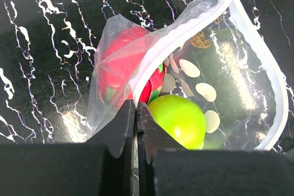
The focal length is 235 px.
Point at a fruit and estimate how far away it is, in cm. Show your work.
Position in the image: (181, 120)
Edges: (158, 97), (203, 138)
Apparent span = √((203 − 158)² + (138 − 97)²) = 61 px
Real span ≈ 7.4 cm
Distance = focal length × real span / apparent span = 235 × 7.4 / 61 = 28.5 cm
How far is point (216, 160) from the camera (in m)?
0.035
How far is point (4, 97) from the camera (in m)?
0.364
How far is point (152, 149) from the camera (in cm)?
7.8
